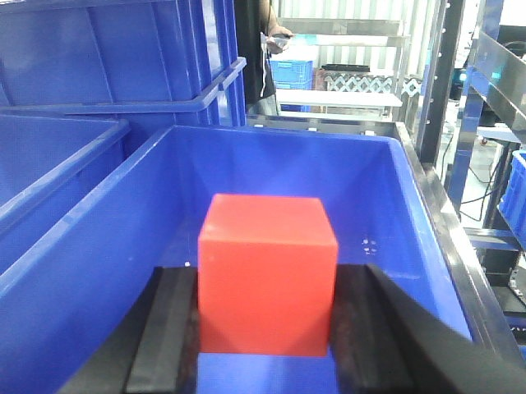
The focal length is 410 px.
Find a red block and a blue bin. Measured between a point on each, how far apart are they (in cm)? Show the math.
Red block: pixel (269, 248), depth ≈ 10.1 cm
Blue bin: pixel (137, 222), depth ≈ 51.7 cm
Gap across the image ≈ 16.5 cm
Depth gap = 51.7 − 10.1 = 41.6 cm
Distance = √(gap across the image² + depth gap²) = √(16.5² + 41.6²) = 44.8 cm
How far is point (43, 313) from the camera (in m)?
0.349
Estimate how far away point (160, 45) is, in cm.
59.4
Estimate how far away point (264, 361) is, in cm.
45.1
